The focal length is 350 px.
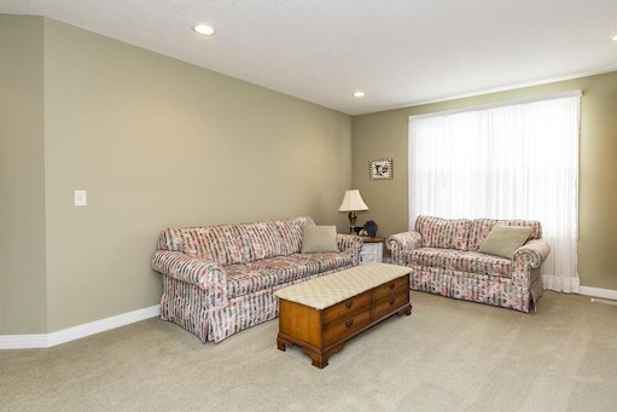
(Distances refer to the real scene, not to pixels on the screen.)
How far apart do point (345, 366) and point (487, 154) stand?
3.41 meters

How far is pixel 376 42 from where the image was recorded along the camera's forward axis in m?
2.96

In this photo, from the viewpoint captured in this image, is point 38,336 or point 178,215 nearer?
point 38,336

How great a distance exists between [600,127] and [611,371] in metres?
2.75

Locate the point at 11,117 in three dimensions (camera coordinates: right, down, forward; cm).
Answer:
(-222, -66, 266)

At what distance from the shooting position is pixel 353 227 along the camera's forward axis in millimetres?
5032

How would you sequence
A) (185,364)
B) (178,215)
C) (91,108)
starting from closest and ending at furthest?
(185,364), (91,108), (178,215)

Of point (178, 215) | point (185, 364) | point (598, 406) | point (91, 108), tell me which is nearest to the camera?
point (598, 406)

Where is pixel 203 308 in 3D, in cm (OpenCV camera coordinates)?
(-81, 80, 276)

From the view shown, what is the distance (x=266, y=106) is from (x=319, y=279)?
2.43 m

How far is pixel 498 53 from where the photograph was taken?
3159 mm

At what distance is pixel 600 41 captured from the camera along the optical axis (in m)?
2.88

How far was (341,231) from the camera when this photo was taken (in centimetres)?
573

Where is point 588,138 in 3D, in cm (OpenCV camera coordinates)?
(313, -75, 378)

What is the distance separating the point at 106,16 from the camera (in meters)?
2.60

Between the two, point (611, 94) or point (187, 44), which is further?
point (611, 94)

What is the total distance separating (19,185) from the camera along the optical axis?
2686 millimetres

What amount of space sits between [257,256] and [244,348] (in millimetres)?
1245

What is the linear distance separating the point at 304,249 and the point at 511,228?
91.6 inches

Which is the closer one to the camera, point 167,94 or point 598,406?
point 598,406

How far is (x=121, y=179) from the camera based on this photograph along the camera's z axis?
3114mm

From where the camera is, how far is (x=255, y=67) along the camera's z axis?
3.61m

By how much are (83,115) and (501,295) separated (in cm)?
414
